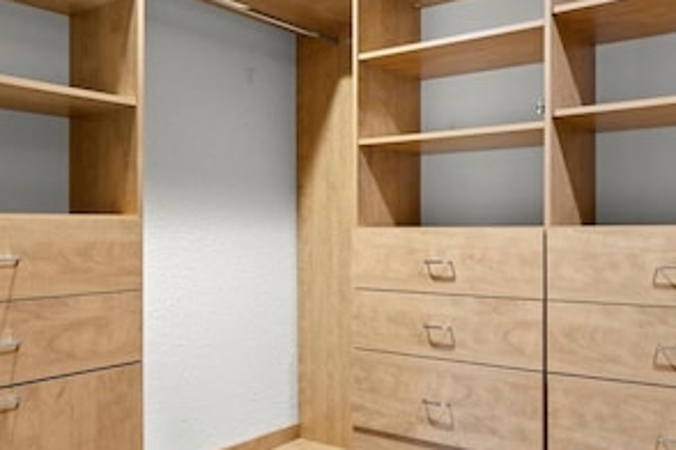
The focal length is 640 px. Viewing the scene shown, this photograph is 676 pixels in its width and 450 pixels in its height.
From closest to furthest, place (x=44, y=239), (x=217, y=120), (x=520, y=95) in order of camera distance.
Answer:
1. (x=44, y=239)
2. (x=520, y=95)
3. (x=217, y=120)

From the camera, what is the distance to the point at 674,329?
5.38ft

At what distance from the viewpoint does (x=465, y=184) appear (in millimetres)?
2615

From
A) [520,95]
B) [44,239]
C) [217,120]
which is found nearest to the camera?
[44,239]

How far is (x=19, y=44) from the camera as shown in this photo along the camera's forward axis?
7.83ft

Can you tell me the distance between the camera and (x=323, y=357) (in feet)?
10.3

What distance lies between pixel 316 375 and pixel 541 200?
4.71 ft

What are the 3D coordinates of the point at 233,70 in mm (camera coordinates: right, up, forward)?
(-425, 684, 2990)

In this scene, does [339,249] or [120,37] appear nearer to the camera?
[120,37]

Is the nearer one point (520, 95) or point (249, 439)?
point (520, 95)

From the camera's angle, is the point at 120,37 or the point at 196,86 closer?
the point at 120,37

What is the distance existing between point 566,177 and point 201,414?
184cm

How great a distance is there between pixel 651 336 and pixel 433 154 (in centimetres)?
129

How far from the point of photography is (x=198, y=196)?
2.89 m

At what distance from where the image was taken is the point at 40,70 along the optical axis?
2432 mm

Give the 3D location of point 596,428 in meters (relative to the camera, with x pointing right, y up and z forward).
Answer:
(0.78, -0.61, 1.80)

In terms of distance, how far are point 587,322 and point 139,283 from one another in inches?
55.8

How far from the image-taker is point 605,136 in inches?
85.5

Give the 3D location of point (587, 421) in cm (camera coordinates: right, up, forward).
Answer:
(76, -60, 182)

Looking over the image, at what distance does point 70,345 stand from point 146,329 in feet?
2.20

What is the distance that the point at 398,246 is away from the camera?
2.34 metres

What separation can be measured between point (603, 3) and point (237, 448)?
236 centimetres

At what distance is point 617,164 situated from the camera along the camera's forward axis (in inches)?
84.7
